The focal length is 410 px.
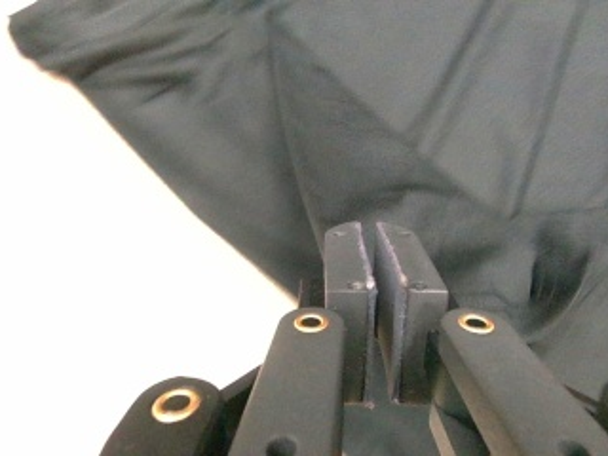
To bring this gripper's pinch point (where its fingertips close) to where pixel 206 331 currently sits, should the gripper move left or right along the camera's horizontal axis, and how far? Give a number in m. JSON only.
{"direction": "left", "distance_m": 0.061}

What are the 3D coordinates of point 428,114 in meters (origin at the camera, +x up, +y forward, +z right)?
(0.061, 0.219, 0.068)

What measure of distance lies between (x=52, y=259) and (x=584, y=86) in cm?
29.4

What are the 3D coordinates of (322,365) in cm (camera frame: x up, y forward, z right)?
(-2.0, 6.1, 0.3)

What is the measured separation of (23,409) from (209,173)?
5.37 inches

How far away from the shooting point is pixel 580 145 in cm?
21.2

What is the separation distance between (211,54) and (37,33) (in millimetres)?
105

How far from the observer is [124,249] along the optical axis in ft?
0.68

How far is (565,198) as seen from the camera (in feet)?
0.68

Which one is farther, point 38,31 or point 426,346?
point 38,31

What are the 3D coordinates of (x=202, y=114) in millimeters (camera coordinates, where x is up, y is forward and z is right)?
(60, 224, -54)

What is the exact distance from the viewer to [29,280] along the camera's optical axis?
8.25 inches

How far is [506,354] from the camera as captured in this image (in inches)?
2.44

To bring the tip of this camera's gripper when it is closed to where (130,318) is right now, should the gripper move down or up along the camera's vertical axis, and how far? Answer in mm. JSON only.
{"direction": "down", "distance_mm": 35}

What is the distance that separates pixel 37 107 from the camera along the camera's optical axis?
0.24 m

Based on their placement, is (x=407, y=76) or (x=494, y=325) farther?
(x=407, y=76)

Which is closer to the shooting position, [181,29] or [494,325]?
[494,325]

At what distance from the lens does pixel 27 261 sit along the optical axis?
212 mm

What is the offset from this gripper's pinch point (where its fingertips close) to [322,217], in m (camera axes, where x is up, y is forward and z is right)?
(0.013, 0.100, -0.007)

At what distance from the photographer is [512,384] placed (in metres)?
0.06

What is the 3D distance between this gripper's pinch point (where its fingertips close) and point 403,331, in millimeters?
36

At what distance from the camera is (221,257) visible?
0.660 feet

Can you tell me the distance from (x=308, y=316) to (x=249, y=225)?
5.47 inches

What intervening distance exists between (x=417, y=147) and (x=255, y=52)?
10.3 cm

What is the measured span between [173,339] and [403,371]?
13.8 centimetres
